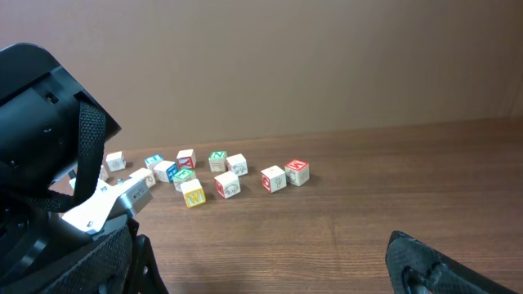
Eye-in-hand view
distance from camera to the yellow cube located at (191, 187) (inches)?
16.6
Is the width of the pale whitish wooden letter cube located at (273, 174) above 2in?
no
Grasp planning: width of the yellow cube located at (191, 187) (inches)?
1.2
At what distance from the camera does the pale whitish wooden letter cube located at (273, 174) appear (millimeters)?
431
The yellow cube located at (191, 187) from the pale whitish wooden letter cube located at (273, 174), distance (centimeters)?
13.2
